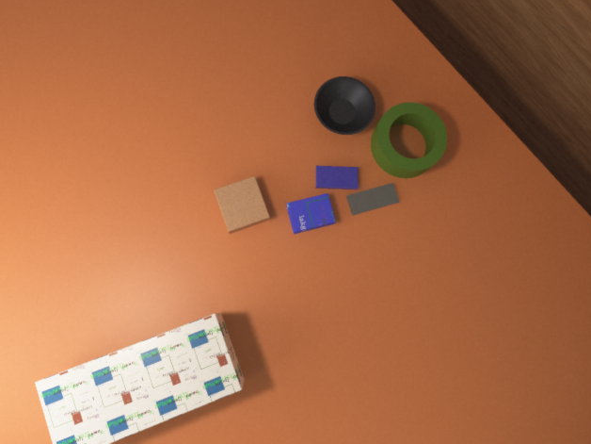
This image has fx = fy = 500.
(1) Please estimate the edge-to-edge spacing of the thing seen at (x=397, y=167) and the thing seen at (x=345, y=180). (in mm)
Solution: 35
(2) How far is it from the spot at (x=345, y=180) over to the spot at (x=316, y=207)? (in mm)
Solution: 70
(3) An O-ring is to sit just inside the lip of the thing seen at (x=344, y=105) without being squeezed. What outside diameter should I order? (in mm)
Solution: 94
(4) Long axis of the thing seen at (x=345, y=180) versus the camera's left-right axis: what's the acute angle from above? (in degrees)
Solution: 1
